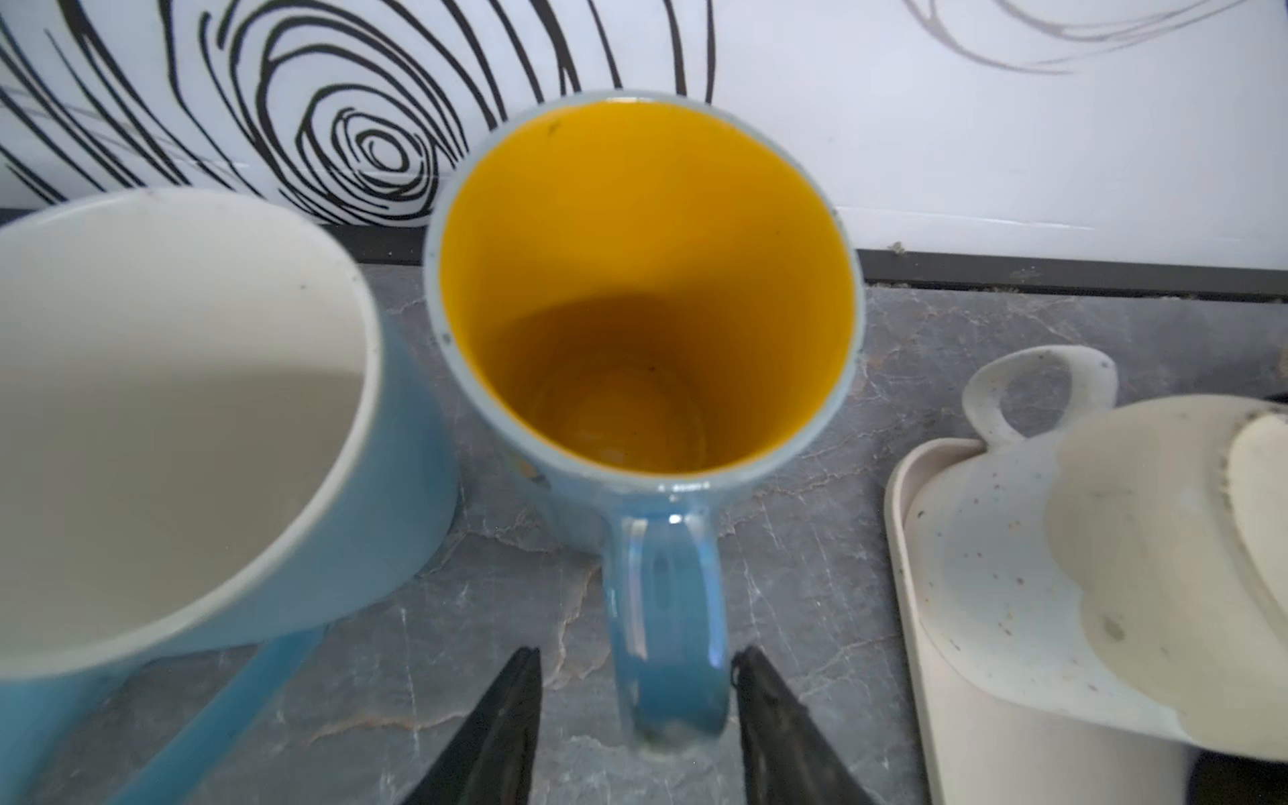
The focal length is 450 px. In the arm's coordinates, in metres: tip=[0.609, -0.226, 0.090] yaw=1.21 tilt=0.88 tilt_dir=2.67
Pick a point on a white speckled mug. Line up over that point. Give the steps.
White speckled mug: pixel (1097, 546)
Where the gripper would land: (636, 670)
Offset right in the picture: about 0.120 m
Offset up in the picture: about 0.024 m
Picture right, in the arm's axes = (cos(yaw), sin(yaw)) = (cos(1.21), sin(1.21)) = (0.353, 0.936)
Picture up, in the arm's axes = (-sin(yaw), cos(yaw)) = (-0.936, 0.353)
Move = offset right * picture right + offset up * picture up = 0.120 * (0.353, 0.936) + 0.024 * (-0.936, 0.353) = (0.020, 0.121) m
Goal = tip + move = (0.609, -0.226) + (0.020, 0.121) = (0.629, -0.105) m
Distance to move = sqrt(0.020^2 + 0.121^2) = 0.123 m
Lined up to begin with (within 0.02 m)? 0.123 >= 0.02, so no
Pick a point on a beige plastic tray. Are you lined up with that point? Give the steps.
Beige plastic tray: pixel (1008, 753)
Where the gripper would land: (636, 670)
Offset right in the picture: about 0.149 m
Offset up in the picture: about -0.036 m
Picture right, in the arm's axes = (cos(yaw), sin(yaw)) = (cos(1.21), sin(1.21)) = (0.353, 0.936)
Picture up, in the arm's axes = (-sin(yaw), cos(yaw)) = (-0.936, 0.353)
Move = offset right * picture right + offset up * picture up = 0.149 * (0.353, 0.936) + (-0.036) * (-0.936, 0.353) = (0.086, 0.127) m
Goal = tip + move = (0.609, -0.226) + (0.086, 0.127) = (0.695, -0.099) m
Distance to move = sqrt(0.086^2 + 0.127^2) = 0.153 m
Lined up (within 0.02 m)? 0.153 >= 0.02, so no
